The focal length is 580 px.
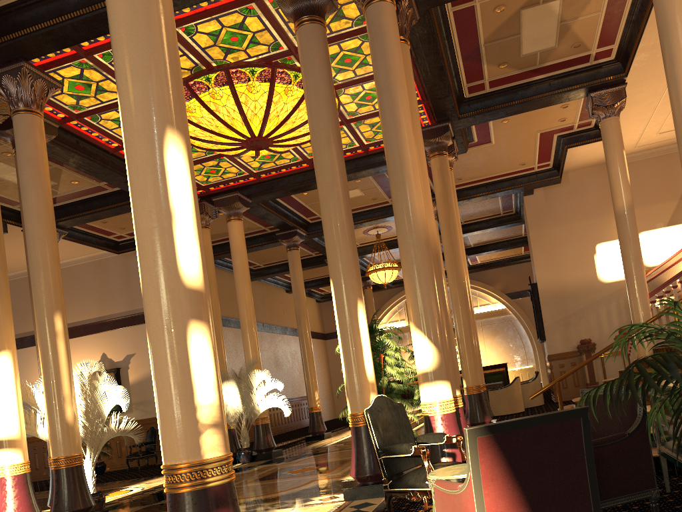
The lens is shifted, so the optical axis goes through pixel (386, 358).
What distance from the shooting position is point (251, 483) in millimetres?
9018

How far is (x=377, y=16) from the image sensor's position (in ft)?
20.8

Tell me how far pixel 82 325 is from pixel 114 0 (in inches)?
619

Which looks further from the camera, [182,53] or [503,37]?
[503,37]

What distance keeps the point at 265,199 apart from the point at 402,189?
802 centimetres

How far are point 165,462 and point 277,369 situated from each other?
2037 centimetres

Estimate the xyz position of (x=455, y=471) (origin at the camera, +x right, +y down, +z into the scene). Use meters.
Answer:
(0.45, 0.71, 3.67)

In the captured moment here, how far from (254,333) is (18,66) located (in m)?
6.58

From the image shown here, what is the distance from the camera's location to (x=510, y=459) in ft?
8.57

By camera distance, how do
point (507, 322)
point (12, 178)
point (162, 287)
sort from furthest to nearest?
point (507, 322) → point (12, 178) → point (162, 287)

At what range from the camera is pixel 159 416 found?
3036mm

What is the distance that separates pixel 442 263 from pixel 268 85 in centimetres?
754

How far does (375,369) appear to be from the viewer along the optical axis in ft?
23.1

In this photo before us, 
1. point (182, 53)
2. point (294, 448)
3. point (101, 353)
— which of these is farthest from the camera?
point (101, 353)

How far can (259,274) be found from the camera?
2137 cm

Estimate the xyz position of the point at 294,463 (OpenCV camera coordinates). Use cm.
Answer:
(-173, 197, 1098)

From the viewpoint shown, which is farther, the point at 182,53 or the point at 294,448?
the point at 294,448

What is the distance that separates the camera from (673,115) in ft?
21.5

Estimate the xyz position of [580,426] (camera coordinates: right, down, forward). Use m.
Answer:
(0.92, 0.31, 2.72)

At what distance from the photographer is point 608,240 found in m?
15.9

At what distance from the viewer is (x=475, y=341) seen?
11.7m

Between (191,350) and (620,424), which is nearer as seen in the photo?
(191,350)

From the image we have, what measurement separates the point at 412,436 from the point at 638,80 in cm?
994
